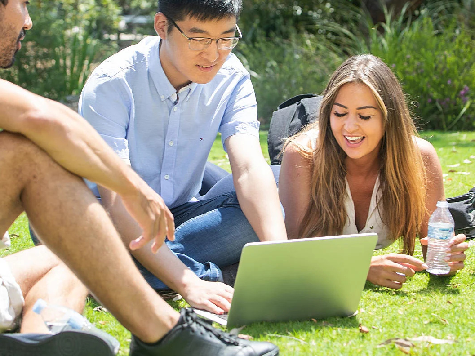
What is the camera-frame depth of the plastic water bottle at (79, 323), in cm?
229.1
